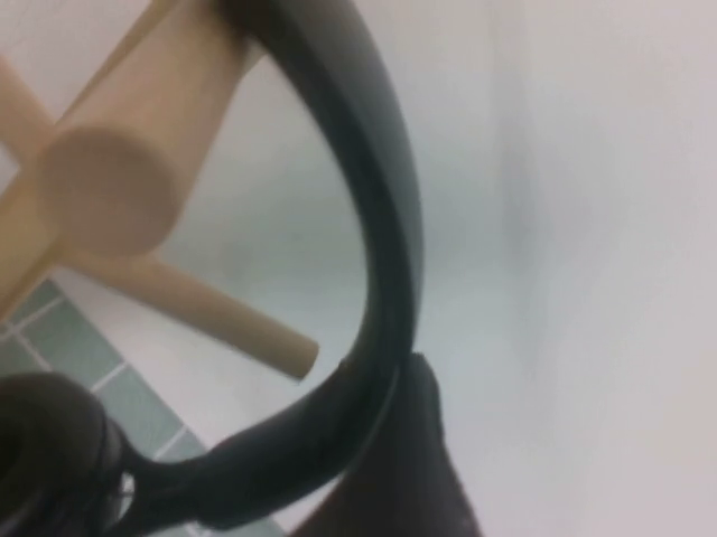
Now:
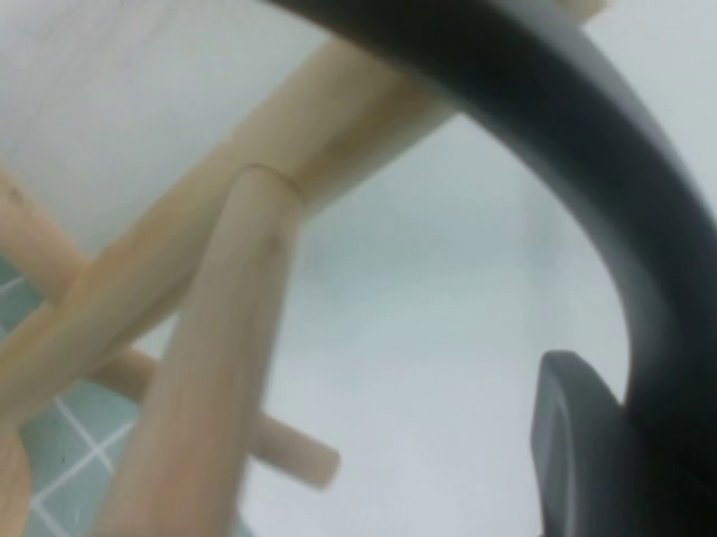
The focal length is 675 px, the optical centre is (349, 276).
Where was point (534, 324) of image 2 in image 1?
[509, 250]
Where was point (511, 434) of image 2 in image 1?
[491, 367]
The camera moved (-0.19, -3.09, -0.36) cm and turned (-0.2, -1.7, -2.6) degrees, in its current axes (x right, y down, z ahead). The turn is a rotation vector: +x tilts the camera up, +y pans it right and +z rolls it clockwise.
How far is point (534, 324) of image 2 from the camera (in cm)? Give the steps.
Match in image 1: (509, 250)
Lens distortion: small
Without the rotation = (509, 250) rotated by (0.2, 1.7, 2.6) degrees = (531, 255)
Disparity in y = 255 − 324 = -69 px
Pixels from centre = 255 − 276 = -21 px
Depth = (focal length × move down − pixels from centre × move ahead) / disparity = (675 × (-3.09) − (-21) × (-0.36)) / (-69) = (-2085.75 − 7.56) / (-69) = -2093.31 / (-69) = 30.3 cm
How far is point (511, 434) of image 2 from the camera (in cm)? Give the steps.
Match in image 1: (491, 367)
Lens distortion: small
Without the rotation = (491, 367) rotated by (0.2, 1.7, 2.6) degrees = (508, 372)
Disparity in y = 372 − 434 = -62 px
Pixels from centre = 372 − 276 = 96 px
Depth = (focal length × move down − pixels from centre × move ahead) / disparity = (675 × (-3.09) − 96 × (-0.36)) / (-62) = (-2085.75 − (-34.56)) / (-62) = -2051.19 / (-62) = 33.1 cm
